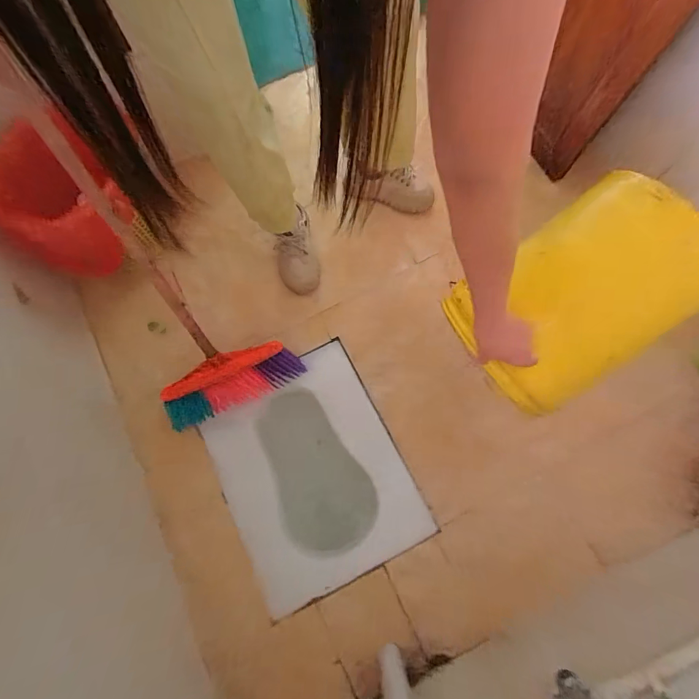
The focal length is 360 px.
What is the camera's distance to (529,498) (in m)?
0.829

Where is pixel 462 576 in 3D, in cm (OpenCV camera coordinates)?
(26.2, 52.6, 83.7)

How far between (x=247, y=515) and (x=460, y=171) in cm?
82.9

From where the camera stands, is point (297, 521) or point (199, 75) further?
point (297, 521)

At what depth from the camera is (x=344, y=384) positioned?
38.19 inches

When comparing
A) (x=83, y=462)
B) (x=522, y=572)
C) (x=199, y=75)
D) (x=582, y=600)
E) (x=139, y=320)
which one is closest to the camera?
(x=199, y=75)

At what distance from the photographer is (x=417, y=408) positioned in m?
0.950

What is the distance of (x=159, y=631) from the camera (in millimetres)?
740

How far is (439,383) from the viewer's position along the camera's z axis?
0.952 m

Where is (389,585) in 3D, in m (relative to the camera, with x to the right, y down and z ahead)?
(0.092, 0.552, 0.843)

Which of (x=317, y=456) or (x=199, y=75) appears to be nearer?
(x=199, y=75)

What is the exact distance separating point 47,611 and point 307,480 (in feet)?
1.703

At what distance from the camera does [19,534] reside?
51.7 cm

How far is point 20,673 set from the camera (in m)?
0.526

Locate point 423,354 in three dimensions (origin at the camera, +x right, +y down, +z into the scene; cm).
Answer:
(19.7, 1.4, 96.5)

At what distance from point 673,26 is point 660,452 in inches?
35.93

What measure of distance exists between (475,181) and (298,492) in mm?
807

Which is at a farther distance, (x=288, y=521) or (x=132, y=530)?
(x=288, y=521)

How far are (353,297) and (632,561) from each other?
844 mm

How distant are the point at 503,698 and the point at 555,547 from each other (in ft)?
0.985

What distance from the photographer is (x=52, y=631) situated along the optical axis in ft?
1.877

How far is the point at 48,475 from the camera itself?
0.558 m

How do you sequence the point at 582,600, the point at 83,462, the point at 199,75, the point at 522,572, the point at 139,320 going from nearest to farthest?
the point at 199,75 < the point at 83,462 < the point at 582,600 < the point at 522,572 < the point at 139,320
